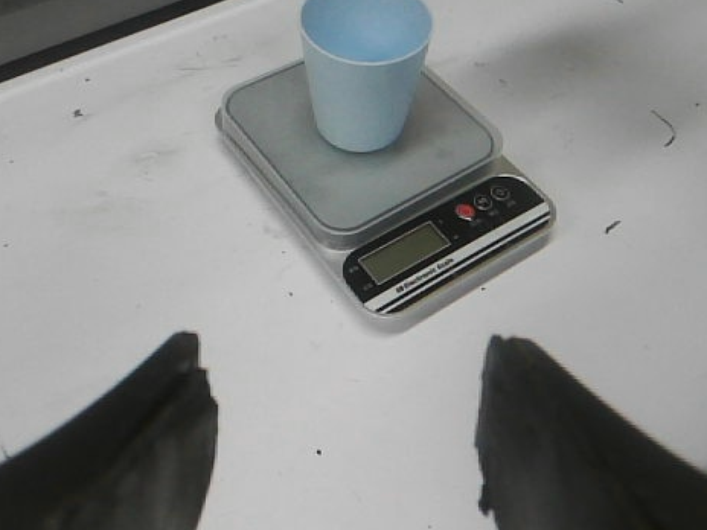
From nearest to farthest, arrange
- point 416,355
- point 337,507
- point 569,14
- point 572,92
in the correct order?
point 337,507 < point 416,355 < point 572,92 < point 569,14

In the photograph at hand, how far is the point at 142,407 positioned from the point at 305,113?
40.5cm

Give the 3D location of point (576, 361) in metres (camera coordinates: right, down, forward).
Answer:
(0.126, 0.054, 0.428)

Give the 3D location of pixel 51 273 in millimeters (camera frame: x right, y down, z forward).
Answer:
(-180, 5, 449)

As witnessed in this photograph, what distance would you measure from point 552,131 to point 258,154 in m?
0.22

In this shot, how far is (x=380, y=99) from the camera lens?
1.370 feet

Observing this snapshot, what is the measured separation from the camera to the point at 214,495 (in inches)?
14.84

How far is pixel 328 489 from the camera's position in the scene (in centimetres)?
38.2

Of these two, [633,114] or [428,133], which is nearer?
[428,133]

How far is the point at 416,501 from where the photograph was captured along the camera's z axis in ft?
1.25

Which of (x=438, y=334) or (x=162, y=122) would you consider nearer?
(x=438, y=334)

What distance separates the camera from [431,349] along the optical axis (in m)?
0.43

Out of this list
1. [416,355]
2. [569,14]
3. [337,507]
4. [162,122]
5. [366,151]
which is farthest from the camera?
[569,14]

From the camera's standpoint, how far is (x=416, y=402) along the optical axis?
41.0 centimetres

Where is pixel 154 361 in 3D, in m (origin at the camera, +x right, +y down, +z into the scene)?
(-0.028, 0.014, 0.107)

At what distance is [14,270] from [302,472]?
0.699ft

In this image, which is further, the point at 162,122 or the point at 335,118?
the point at 162,122

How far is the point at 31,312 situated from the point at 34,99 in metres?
0.18

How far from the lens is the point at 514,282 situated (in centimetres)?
45.8

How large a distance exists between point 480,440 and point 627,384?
32.9cm

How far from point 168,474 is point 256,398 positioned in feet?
1.03

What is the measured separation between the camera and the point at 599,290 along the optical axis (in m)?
0.46

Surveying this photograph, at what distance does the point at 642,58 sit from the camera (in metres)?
0.58
